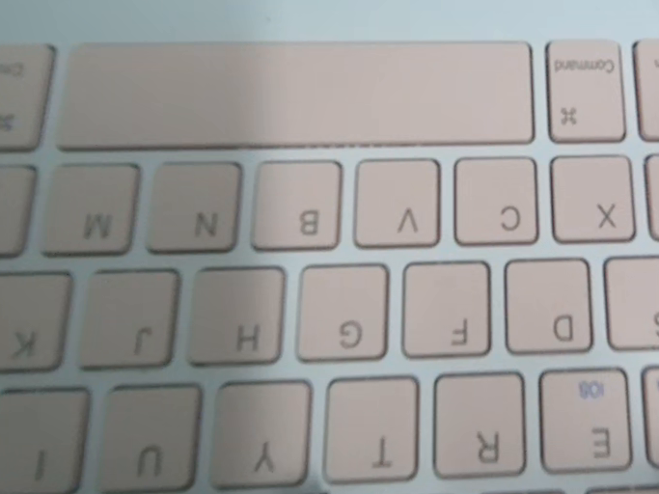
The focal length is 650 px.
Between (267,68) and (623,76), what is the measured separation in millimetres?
66

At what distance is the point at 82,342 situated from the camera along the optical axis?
124 millimetres

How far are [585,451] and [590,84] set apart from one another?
0.060 m

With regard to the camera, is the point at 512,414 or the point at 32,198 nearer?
the point at 512,414

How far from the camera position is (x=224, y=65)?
4.98 inches

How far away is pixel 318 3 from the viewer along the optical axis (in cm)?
12.5

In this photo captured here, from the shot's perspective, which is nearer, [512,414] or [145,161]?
[512,414]

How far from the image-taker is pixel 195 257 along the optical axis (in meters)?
0.122

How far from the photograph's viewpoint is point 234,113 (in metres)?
0.125

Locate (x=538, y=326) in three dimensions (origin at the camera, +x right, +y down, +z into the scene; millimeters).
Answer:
(35, 13, 106)

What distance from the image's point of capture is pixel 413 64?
4.67 inches

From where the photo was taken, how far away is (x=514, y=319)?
107mm

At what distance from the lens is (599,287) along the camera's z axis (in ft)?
0.344

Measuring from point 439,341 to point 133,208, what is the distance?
56mm

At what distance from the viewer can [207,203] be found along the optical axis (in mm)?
123

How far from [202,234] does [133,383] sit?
0.024 metres

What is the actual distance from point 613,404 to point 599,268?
21mm

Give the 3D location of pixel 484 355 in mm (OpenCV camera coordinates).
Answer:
(26, 17, 108)

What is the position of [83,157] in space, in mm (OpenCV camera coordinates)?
(-40, -16, 130)

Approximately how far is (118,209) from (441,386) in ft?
0.203
